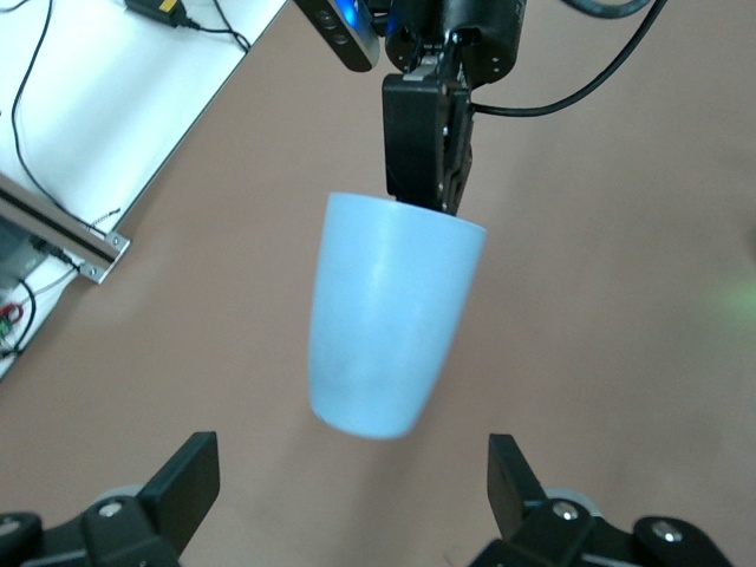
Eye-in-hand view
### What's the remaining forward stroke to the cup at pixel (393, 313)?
~8.0cm.

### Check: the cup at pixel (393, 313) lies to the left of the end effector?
No.

